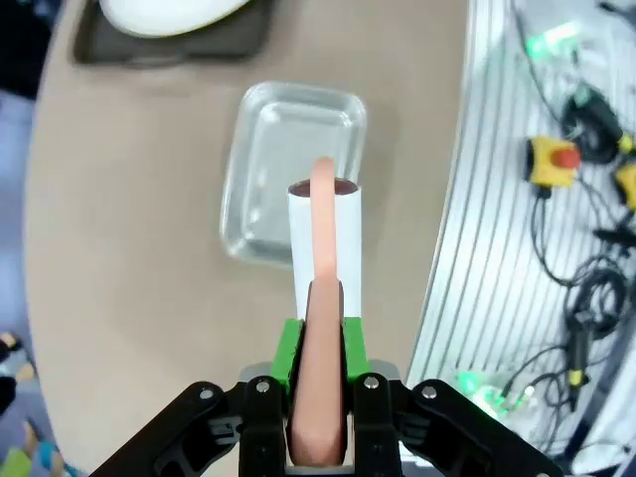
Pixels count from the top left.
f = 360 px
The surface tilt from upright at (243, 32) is 89°.
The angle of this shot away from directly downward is 8°.
